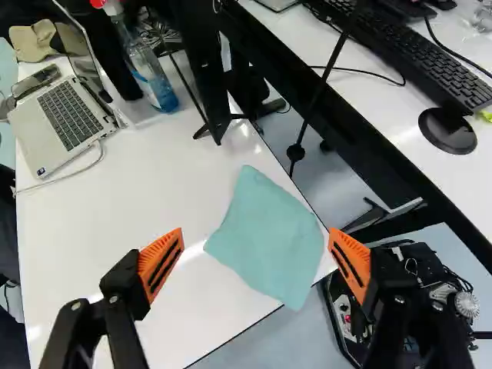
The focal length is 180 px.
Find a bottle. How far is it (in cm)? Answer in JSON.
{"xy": [149, 74], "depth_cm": 41.8}
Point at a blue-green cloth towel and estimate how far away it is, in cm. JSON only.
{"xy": [269, 237], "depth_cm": 36.6}
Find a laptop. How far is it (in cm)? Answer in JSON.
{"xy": [60, 121], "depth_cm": 48.5}
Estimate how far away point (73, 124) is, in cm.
48.0
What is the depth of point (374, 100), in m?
0.300
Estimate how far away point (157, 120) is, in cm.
50.1
